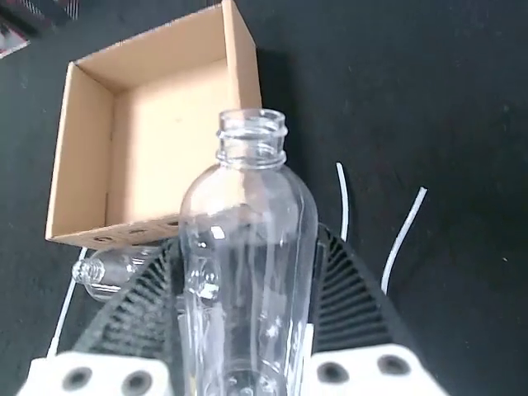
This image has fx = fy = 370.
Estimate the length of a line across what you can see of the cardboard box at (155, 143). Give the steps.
Physical size ≈ 17.1 cm
Endpoints: (143, 242), (171, 23)
Size in pixels = sqrt((171 - 143)^2 + (242 - 23)^2) = 221 px
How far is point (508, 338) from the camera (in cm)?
19.2
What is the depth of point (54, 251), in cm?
33.9
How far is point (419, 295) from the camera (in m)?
0.213
